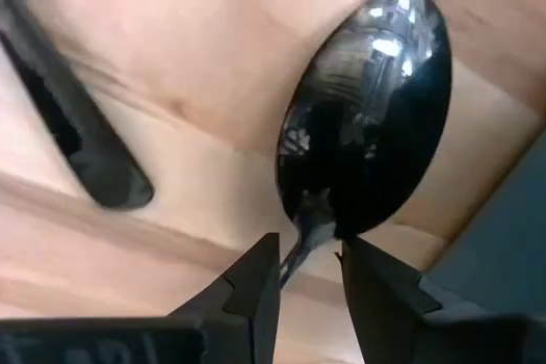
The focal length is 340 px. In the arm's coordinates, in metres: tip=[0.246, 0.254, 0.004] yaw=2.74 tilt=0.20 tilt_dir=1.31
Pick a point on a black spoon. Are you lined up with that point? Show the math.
Black spoon: pixel (380, 84)
Where the gripper would land: (316, 243)
Gap right in the image ≈ 0.015 m
Gap up in the image ≈ 0.049 m
Image right, in the arm's axes = (cos(yaw), sin(yaw)) = (cos(2.74), sin(2.74)) = (-0.920, 0.391)
Image up, in the arm's axes = (-sin(yaw), cos(yaw)) = (-0.391, -0.920)
Move = gap right × image right + gap up × image up = 0.015 × (-0.920, 0.391) + 0.049 × (-0.391, -0.920) = (-0.033, -0.039) m
New position = tip + move = (0.246, 0.254) + (-0.033, -0.039) = (0.213, 0.215) m
Distance to move = √((-0.033)² + (-0.039)²) = 0.051 m
Lined up (within 0.02 m)? 0.051 ≥ 0.02, so no
